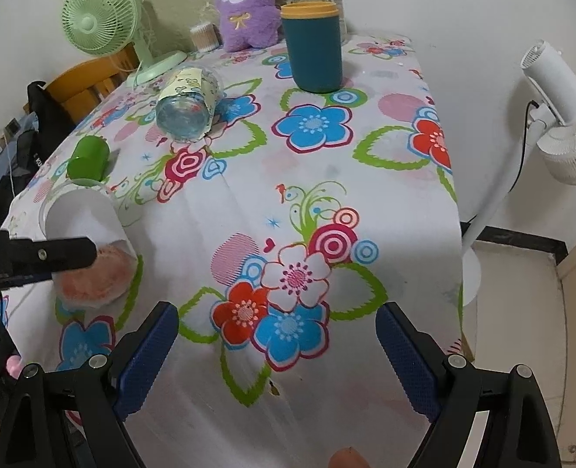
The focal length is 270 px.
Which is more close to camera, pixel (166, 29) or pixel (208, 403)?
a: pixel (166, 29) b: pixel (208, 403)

b

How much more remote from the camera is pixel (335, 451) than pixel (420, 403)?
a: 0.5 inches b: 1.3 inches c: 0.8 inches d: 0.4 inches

b

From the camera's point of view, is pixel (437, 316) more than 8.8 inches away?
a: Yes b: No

b

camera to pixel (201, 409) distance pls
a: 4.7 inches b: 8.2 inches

a

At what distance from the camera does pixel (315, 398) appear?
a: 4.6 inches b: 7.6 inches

a

